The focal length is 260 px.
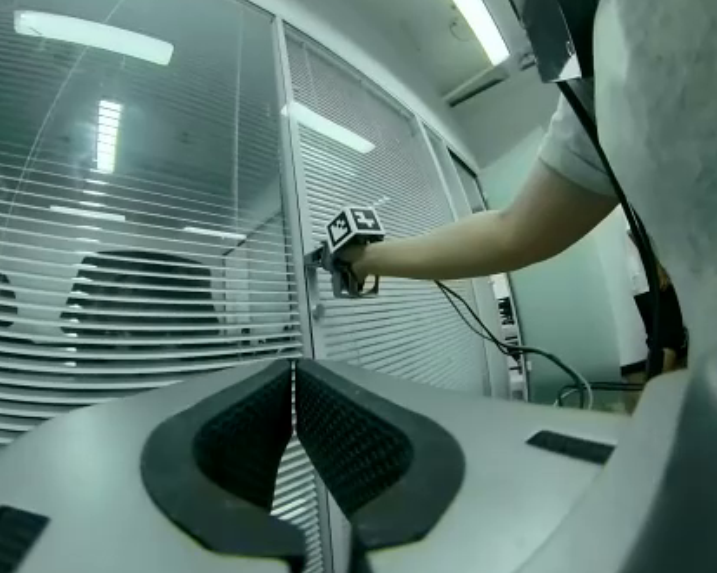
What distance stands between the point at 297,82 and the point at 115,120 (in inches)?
26.50

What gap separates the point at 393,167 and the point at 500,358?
4.211ft

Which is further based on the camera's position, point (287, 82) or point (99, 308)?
point (287, 82)

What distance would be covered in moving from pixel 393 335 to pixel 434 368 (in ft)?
0.88

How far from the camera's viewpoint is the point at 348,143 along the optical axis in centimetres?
88.2

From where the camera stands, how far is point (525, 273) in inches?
87.69

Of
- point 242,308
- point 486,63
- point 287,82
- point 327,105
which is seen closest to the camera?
point 242,308

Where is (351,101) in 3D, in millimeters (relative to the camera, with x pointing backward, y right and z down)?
(-1005, 5, -820)

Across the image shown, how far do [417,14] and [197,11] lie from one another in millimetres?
2330

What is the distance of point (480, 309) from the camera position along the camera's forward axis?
139.4cm

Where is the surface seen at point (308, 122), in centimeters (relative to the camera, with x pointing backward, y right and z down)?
(-74.2, -14.6, -53.7)

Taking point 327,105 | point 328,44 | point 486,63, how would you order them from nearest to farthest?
point 327,105 → point 328,44 → point 486,63

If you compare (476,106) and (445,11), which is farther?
(476,106)

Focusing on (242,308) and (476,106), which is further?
(476,106)

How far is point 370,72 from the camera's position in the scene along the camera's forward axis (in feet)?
4.11

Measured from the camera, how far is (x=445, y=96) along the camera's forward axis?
101.54 inches

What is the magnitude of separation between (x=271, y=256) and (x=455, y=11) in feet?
9.75

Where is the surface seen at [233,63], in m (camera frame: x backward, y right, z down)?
(-0.557, -0.353, -0.682)

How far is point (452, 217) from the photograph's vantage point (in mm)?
1482

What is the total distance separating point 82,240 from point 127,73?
42.8cm

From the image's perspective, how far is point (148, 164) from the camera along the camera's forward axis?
36.7 centimetres

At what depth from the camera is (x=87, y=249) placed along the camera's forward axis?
0.917 ft

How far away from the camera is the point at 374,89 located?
1.22m
